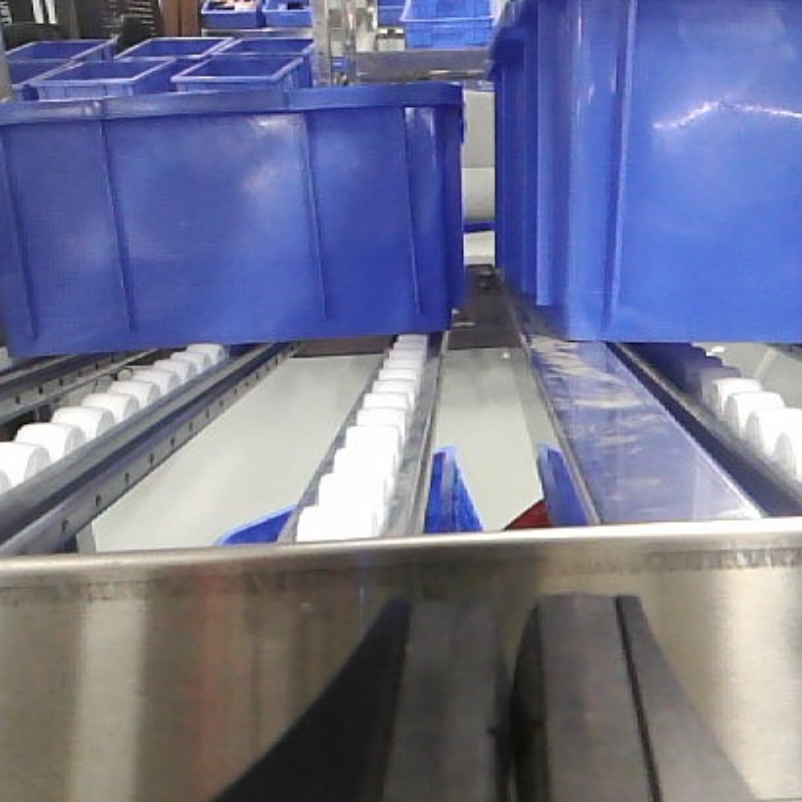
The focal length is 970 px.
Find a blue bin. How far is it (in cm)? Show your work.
Position in the image: (223, 218)
Endpoints: (198, 94), (212, 338)
Apparent size = √((212 - 198)² + (338 - 94)²) = 244 px
Physical size ≈ 16.6 cm
Depth = focal length · physical size / apparent size = 970 · 16.6 / 244 = 66.0 cm
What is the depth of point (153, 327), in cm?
68.7
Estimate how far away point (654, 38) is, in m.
0.44
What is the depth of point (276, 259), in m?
0.68
